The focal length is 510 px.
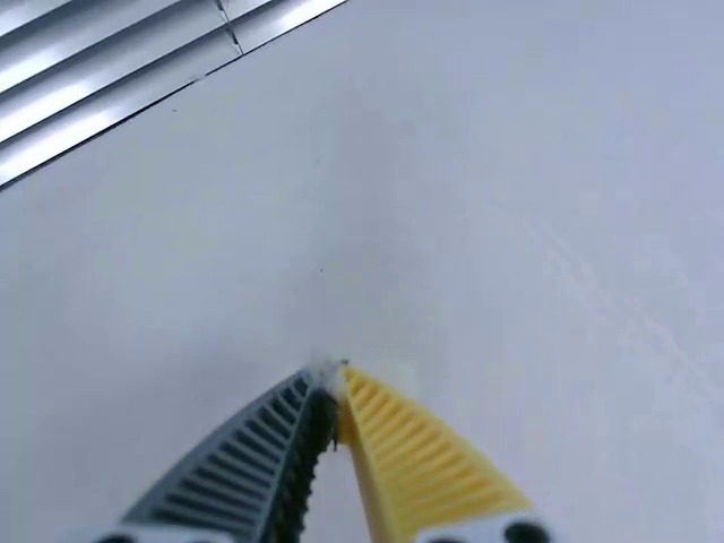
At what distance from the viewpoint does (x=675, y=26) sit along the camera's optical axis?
249 millimetres

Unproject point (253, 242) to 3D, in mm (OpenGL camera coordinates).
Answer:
(-48, 14, -224)

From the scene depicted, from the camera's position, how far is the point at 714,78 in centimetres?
23.3

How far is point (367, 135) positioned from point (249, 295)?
95 mm

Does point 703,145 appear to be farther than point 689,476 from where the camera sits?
Yes

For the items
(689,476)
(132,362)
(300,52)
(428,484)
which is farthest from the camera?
(300,52)

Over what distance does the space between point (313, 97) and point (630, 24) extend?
16.1 centimetres

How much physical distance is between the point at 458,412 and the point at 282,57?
0.661 feet

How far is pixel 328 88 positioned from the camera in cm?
25.9

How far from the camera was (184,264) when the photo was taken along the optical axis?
223mm

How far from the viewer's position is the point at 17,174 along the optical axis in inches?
10.18

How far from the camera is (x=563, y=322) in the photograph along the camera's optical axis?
195 mm

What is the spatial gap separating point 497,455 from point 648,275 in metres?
0.092

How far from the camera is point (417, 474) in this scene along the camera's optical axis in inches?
3.65

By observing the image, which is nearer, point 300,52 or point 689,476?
point 689,476

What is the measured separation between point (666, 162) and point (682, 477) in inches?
4.98

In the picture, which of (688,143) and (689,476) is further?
(688,143)

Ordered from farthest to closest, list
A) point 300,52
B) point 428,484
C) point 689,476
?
1. point 300,52
2. point 689,476
3. point 428,484

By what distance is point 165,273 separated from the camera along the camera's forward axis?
0.222 metres

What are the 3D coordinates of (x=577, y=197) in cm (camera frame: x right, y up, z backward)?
(9.1, 3.2, -21.7)

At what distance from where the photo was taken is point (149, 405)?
198 millimetres

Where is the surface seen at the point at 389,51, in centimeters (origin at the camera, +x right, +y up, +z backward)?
(1.4, 11.5, -26.5)

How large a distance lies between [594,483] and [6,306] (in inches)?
9.67
